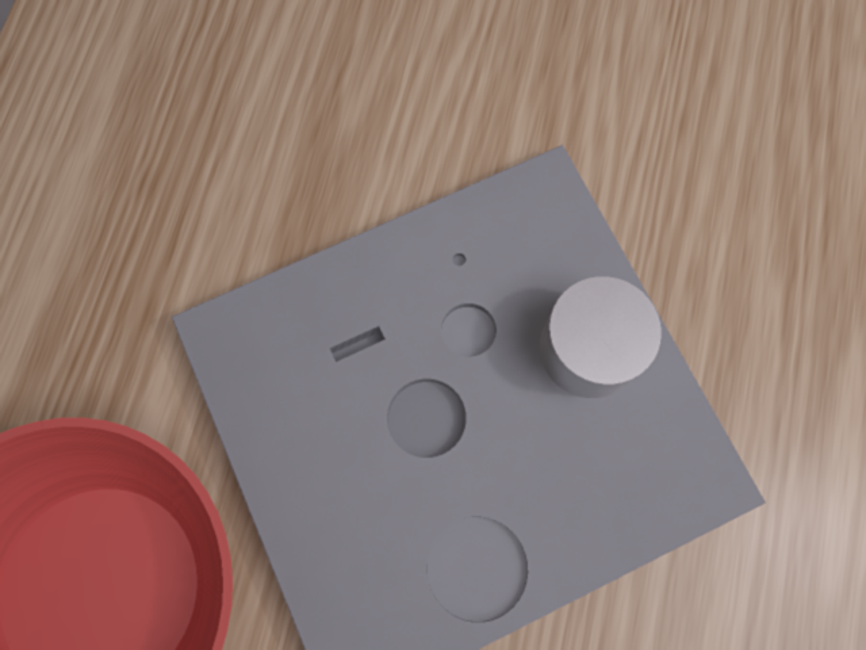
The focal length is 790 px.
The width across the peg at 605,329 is 0.040 meters.
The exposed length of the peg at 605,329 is 0.031 meters.
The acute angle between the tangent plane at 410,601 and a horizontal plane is 0°.
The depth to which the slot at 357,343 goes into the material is 0.010 meters.
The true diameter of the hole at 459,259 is 0.006 meters.
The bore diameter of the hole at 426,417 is 0.031 meters.
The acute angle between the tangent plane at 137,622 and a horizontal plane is 0°.
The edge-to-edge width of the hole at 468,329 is 0.022 meters.
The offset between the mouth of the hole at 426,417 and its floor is 0.007 meters.
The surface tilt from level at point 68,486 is 61°.
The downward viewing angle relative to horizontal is 75°.
